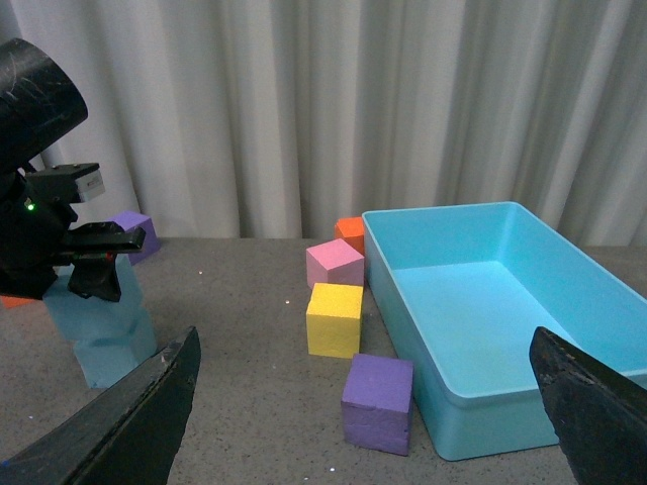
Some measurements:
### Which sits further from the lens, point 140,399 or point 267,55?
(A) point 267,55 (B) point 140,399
A

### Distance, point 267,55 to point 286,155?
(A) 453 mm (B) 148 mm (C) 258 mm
B

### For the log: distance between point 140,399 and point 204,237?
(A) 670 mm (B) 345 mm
A

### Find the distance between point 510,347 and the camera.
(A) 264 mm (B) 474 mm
B

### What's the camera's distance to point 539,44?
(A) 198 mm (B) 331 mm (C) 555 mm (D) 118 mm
C

